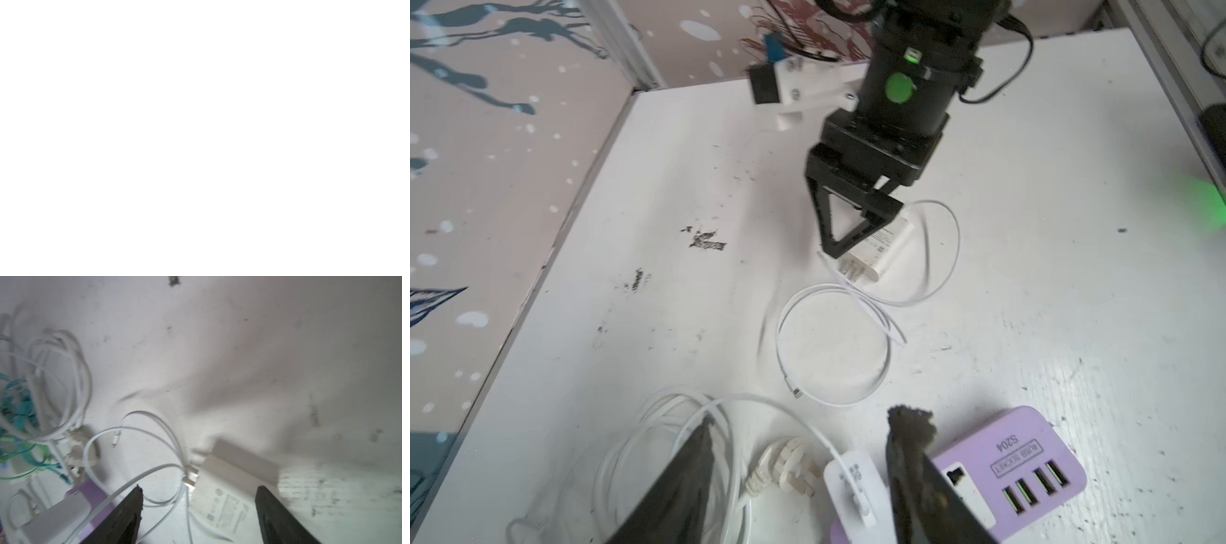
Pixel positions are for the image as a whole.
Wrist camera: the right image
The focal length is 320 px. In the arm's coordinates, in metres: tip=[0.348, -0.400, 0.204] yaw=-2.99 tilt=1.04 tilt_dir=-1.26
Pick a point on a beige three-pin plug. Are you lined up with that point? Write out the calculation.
Beige three-pin plug: at (787, 463)
Where the gripper would land if lowered vertically: (839, 451)
Gap right in the picture ≈ -0.045 m
Gap up in the picture ≈ -0.004 m
Picture right, in the arm's axes = (cos(yaw), sin(yaw)) = (cos(-2.99), sin(-2.99)) = (-0.989, -0.151)
Picture up, in the arm's axes = (-sin(yaw), cos(yaw)) = (0.151, -0.989)
Move = gap right × picture right + gap up × picture up = -0.045 × (-0.989, -0.151) + (-0.004) × (0.151, -0.989) = (0.044, 0.011) m
New position = tip + move = (0.348, -0.400) + (0.044, 0.011) = (0.392, -0.389) m
Distance to move = √(0.044² + 0.011²) = 0.045 m
Lined up (within 0.02 m)? 0.045 ≥ 0.02, so no
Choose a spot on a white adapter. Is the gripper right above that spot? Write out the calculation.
White adapter: at (861, 476)
Where the gripper would land if lowered vertically: (839, 451)
Gap right in the picture ≈ 0.011 m
Gap up in the picture ≈ -0.011 m
Picture right, in the arm's axes = (cos(yaw), sin(yaw)) = (cos(-2.99), sin(-2.99)) = (-0.989, -0.151)
Picture up, in the arm's axes = (-sin(yaw), cos(yaw)) = (0.151, -0.989)
Move = gap right × picture right + gap up × picture up = 0.011 × (-0.989, -0.151) + (-0.011) × (0.151, -0.989) = (-0.013, 0.009) m
New position = tip + move = (0.348, -0.400) + (-0.013, 0.009) = (0.335, -0.391) m
Distance to move = √((-0.013)² + 0.009²) = 0.016 m
Lined up (within 0.02 m)? 0.016 < 0.02, so yes
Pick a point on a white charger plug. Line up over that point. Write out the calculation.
White charger plug: at (878, 250)
Where the gripper would land if lowered vertically: (839, 451)
Gap right in the picture ≈ 0.043 m
Gap up in the picture ≈ 0.156 m
Picture right, in the arm's axes = (cos(yaw), sin(yaw)) = (cos(-2.99), sin(-2.99)) = (-0.989, -0.151)
Picture up, in the arm's axes = (-sin(yaw), cos(yaw)) = (0.151, -0.989)
Move = gap right × picture right + gap up × picture up = 0.043 × (-0.989, -0.151) + 0.156 × (0.151, -0.989) = (-0.019, -0.161) m
New position = tip + move = (0.348, -0.400) + (-0.019, -0.161) = (0.329, -0.561) m
Distance to move = √((-0.019)² + (-0.161)²) = 0.162 m
Lined up to begin with (within 0.02 m)? 0.162 ≥ 0.02, so no
